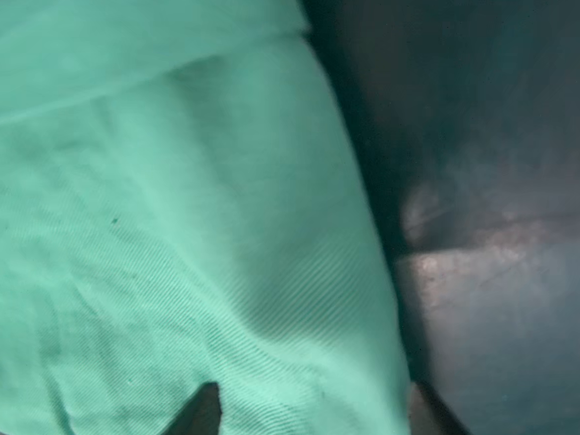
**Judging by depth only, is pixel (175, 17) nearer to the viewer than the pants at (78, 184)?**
Yep.

